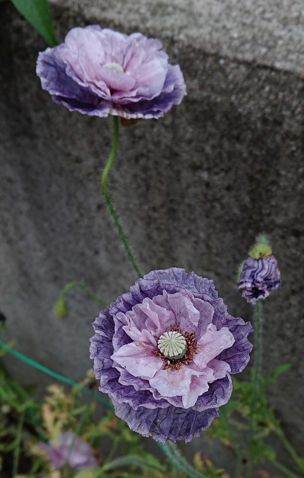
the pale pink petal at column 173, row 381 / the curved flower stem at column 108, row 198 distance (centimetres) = 9
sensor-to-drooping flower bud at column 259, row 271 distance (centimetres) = 28
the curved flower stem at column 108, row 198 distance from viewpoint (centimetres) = 30
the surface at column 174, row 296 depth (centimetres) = 25
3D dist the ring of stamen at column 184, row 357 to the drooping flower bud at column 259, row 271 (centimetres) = 5
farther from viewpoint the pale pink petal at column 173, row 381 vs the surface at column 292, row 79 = surface at column 292, row 79
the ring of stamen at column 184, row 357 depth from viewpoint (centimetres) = 27
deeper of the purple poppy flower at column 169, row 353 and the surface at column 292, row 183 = surface at column 292, row 183
